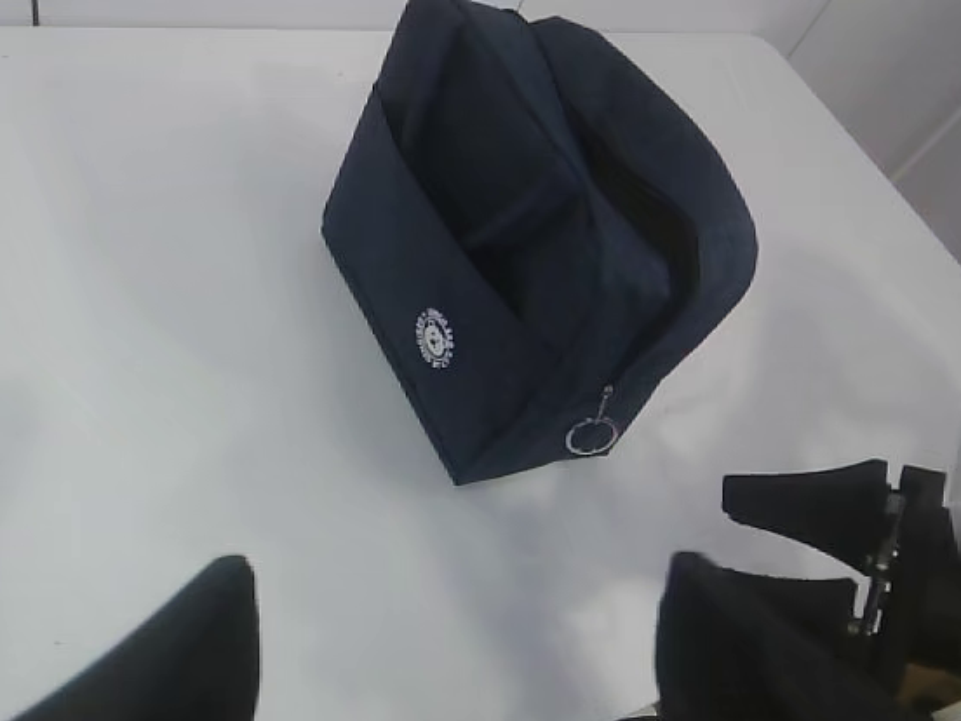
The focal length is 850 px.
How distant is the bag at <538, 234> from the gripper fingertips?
30.5 centimetres
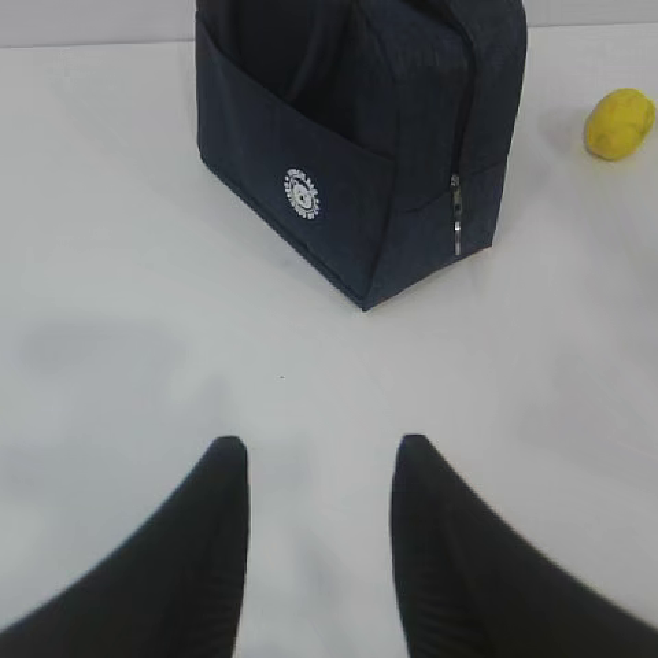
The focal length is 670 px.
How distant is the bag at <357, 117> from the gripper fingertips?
27.1 centimetres
